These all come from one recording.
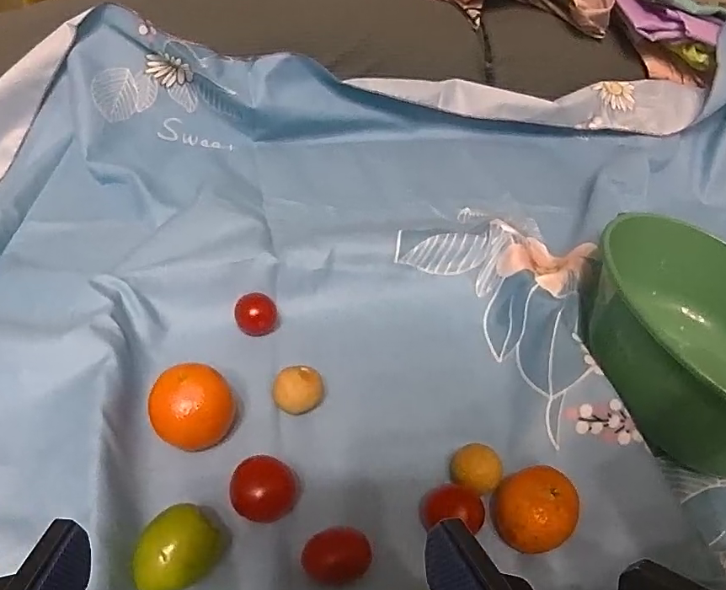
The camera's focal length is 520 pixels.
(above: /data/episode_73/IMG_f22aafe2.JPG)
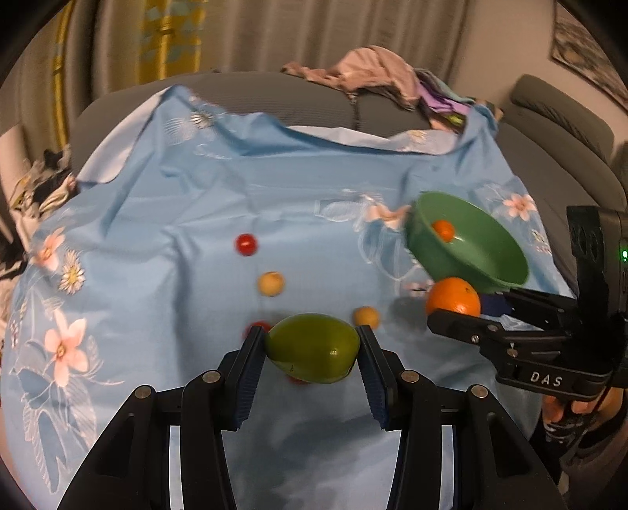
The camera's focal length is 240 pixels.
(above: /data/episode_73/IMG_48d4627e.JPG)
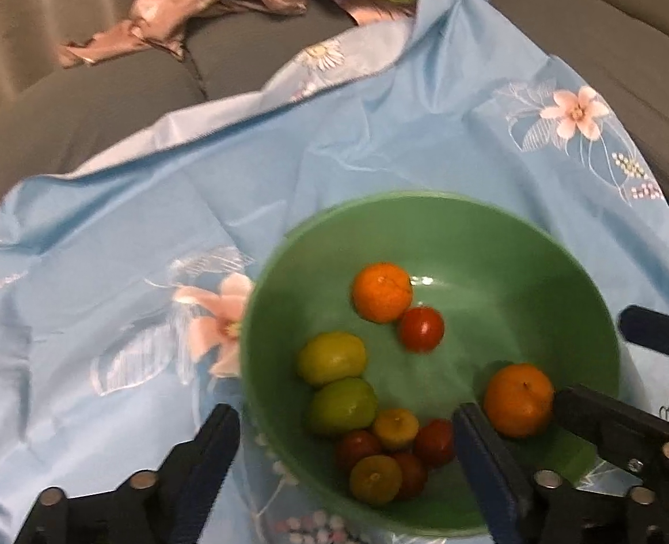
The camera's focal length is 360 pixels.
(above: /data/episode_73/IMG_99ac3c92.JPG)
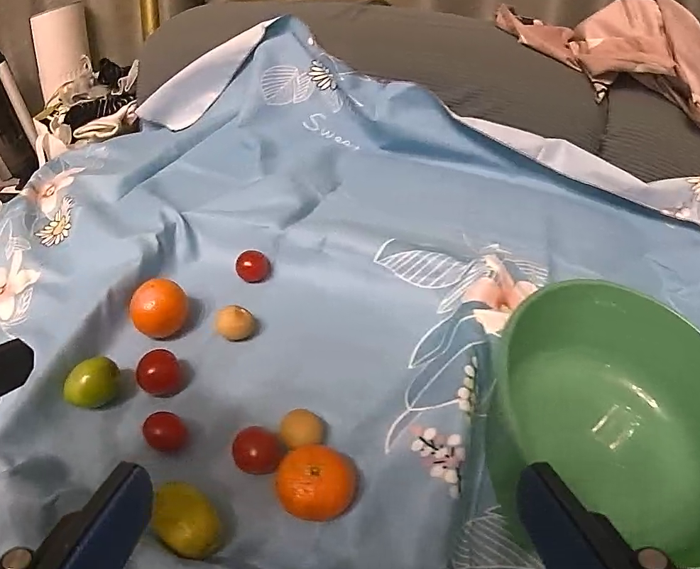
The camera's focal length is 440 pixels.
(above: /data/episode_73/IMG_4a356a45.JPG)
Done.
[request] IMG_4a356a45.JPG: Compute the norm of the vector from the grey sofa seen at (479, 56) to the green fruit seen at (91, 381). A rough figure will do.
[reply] Approximately 24 inches.
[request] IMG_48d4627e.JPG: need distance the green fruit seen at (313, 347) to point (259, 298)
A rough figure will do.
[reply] Approximately 6 inches.
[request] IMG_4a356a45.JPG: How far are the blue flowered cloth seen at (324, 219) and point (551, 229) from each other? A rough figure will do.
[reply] Approximately 10 inches.
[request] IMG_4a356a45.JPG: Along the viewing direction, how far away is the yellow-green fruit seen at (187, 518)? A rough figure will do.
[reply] Approximately 7 inches.
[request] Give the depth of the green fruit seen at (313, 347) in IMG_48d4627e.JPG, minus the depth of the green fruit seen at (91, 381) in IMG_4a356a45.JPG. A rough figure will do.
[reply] -6 inches.
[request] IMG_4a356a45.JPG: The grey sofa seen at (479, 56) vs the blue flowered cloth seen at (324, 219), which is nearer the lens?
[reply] The blue flowered cloth.
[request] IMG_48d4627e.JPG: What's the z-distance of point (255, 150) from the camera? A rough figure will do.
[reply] Approximately 19 inches.
